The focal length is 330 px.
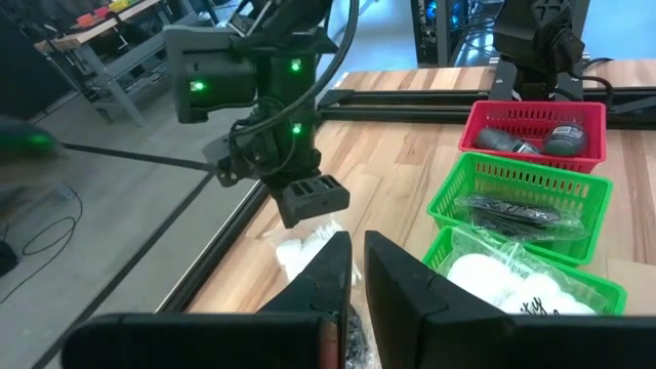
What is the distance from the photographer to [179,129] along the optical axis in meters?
2.87

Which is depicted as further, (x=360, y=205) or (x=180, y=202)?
(x=180, y=202)

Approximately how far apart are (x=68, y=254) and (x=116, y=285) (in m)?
0.60

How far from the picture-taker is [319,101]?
0.69 m

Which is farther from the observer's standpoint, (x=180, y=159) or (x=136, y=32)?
(x=136, y=32)

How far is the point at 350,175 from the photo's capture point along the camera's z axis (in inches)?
21.06

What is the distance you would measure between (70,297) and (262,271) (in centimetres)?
193.2

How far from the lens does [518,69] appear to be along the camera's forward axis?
469 mm

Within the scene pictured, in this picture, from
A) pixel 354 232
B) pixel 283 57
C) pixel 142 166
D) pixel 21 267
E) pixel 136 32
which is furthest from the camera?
pixel 136 32

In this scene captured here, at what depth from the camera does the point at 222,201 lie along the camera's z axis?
199.6 cm

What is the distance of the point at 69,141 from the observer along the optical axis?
336.9 centimetres

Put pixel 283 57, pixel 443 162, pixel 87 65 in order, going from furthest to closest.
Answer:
pixel 87 65 > pixel 443 162 > pixel 283 57

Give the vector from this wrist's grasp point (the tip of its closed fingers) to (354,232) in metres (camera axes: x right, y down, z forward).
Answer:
(0.023, 0.041, 0.342)

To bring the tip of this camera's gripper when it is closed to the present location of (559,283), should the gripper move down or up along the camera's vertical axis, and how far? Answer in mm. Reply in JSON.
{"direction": "down", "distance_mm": 59}

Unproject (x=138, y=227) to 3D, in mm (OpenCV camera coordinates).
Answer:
(-1189, 245, 2051)

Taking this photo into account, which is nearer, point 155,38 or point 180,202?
point 180,202

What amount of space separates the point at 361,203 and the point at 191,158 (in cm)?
227.1

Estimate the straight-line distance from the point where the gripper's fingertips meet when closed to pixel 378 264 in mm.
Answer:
26

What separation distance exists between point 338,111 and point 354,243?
314 millimetres

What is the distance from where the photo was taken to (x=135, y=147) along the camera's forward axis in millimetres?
2876

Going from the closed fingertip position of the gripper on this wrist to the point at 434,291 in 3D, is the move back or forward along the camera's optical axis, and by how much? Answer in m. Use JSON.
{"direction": "back", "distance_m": 0.044}

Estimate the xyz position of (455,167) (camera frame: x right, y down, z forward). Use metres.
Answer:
(0.152, -0.024, 0.402)

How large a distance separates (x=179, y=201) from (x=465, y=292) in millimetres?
2285

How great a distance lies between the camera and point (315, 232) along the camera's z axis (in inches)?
16.46

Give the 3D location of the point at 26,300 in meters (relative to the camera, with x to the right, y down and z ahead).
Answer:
(-1.712, 0.638, 1.851)

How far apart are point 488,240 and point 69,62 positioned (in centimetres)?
386.5

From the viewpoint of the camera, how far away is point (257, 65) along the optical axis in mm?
280
